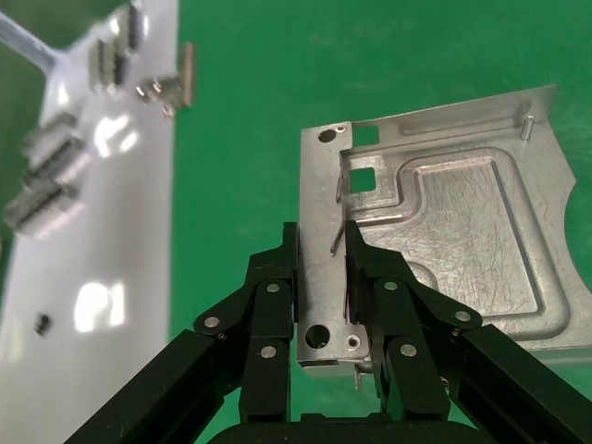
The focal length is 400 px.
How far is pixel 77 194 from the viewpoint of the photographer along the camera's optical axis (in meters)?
0.600

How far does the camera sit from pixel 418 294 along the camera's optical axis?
11.7 centimetres

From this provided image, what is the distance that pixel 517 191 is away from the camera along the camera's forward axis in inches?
6.93

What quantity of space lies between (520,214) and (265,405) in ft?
0.466

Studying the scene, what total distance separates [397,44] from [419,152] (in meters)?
0.100

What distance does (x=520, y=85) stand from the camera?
210mm

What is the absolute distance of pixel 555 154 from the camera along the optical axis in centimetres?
17.9

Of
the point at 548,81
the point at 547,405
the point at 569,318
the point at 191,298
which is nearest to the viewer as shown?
the point at 547,405

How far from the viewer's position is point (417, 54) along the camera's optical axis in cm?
24.9

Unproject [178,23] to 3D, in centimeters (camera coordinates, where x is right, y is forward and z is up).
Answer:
(-11.7, 40.2, 19.8)

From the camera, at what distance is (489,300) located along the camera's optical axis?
16.2 cm

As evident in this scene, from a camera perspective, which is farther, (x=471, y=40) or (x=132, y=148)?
(x=132, y=148)

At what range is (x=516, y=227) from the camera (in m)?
0.170

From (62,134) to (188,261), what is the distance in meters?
0.528

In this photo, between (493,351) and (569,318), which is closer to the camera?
(493,351)

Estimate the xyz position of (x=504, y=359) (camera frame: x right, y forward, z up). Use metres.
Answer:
(0.048, 0.092, -0.032)

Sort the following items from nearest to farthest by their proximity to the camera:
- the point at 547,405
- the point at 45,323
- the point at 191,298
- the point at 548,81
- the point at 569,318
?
the point at 547,405, the point at 569,318, the point at 548,81, the point at 191,298, the point at 45,323

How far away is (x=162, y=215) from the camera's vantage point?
48.9 cm

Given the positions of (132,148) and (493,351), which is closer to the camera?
(493,351)

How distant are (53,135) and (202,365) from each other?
0.718 meters

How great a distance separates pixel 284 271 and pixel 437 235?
84mm

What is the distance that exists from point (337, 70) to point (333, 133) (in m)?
0.110

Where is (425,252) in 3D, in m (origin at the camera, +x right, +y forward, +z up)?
(0.057, 0.179, -0.014)
